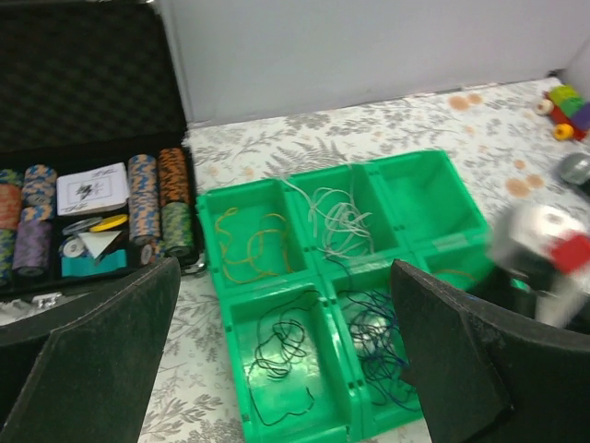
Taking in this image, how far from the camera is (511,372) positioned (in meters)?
0.070

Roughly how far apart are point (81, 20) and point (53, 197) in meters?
0.241

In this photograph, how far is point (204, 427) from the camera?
1.361 ft

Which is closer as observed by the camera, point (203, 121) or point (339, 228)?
point (339, 228)

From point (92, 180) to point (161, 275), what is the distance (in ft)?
1.543

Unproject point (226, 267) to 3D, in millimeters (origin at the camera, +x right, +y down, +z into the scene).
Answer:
(-85, 59, 503)

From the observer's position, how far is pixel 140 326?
112 mm

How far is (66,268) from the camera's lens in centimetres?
45.6

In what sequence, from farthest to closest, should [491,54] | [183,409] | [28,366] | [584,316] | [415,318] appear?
1. [491,54]
2. [183,409]
3. [584,316]
4. [415,318]
5. [28,366]

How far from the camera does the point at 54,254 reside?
47.5cm

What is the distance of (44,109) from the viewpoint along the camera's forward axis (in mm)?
484

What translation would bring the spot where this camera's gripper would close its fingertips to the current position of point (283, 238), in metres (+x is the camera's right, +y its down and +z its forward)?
(-0.005, 0.001, 0.365)

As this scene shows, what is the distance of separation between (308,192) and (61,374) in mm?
492

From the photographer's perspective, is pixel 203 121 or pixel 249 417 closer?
pixel 249 417

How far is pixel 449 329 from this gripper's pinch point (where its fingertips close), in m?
0.070

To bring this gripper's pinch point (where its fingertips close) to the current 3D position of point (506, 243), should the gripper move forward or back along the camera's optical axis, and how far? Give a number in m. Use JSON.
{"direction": "forward", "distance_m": 0.056}

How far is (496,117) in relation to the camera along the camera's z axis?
2.247ft

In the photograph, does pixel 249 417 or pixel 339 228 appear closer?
pixel 249 417

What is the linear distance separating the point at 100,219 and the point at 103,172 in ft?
0.253

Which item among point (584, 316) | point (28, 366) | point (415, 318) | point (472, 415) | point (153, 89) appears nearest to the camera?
point (28, 366)

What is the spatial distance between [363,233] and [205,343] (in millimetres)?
267

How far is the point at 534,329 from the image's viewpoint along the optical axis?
78 millimetres

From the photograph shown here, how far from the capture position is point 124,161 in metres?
0.544

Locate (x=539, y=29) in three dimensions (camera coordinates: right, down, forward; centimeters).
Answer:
(46.4, -35.8, 65.8)

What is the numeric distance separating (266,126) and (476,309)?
0.584 m

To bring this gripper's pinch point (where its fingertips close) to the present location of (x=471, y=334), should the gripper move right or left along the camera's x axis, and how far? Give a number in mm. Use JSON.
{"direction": "right", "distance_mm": 45}

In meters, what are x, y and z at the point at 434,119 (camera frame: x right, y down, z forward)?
(0.274, -0.196, 0.672)
